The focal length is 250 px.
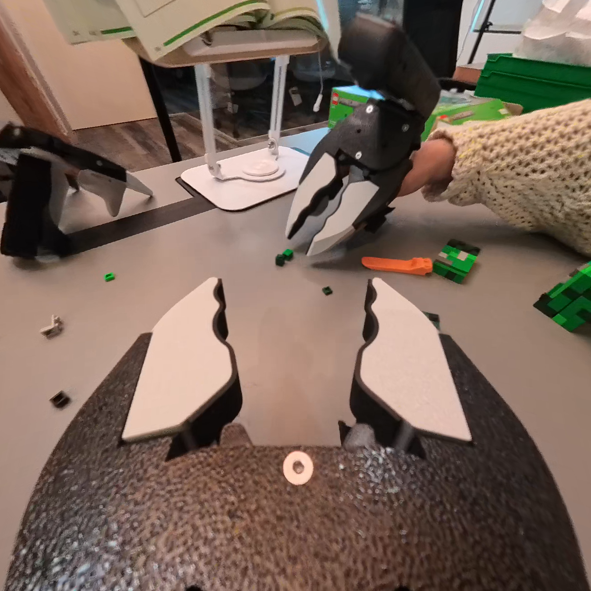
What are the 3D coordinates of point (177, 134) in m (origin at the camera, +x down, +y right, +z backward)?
(-1.707, -1.259, -2.637)

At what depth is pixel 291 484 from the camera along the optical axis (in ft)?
0.155

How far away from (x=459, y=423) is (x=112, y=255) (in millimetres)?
336

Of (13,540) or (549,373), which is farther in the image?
(549,373)

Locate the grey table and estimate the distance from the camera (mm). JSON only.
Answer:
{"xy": [281, 319], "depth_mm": 224}

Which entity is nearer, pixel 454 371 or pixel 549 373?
pixel 454 371

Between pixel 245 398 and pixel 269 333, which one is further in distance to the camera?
pixel 269 333

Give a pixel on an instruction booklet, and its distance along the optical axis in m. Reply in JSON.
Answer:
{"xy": [207, 26], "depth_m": 0.213}

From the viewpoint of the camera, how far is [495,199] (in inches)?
10.88

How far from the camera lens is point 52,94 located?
240.3 centimetres

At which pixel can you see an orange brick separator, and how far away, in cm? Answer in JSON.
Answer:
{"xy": [396, 265], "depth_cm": 26.8}

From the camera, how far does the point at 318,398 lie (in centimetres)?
17.9

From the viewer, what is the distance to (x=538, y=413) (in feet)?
0.572

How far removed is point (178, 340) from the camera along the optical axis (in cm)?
8.5

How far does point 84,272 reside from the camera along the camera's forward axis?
0.851ft

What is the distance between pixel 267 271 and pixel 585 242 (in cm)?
35.1

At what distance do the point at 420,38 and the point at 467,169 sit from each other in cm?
136.3

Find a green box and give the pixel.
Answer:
(348, 105)

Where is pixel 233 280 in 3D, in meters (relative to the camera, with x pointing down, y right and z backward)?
(-0.015, -0.065, -0.257)

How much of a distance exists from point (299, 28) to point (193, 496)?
45.4 centimetres

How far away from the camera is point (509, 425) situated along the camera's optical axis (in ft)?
0.200
